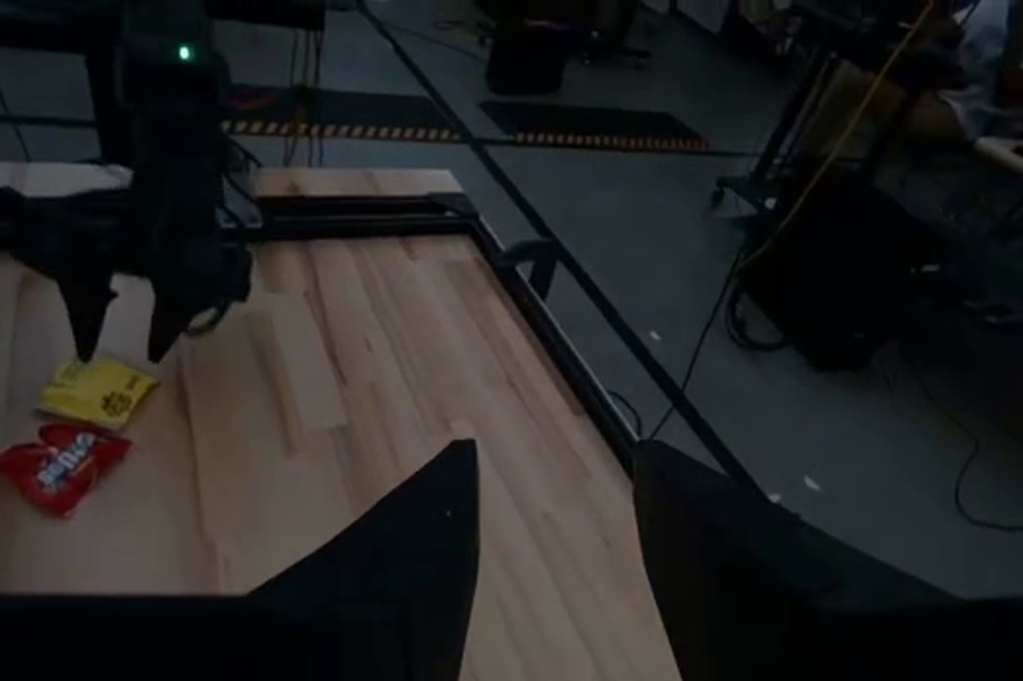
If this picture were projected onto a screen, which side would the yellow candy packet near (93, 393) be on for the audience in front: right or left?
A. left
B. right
A
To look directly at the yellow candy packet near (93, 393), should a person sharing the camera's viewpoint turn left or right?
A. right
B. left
B
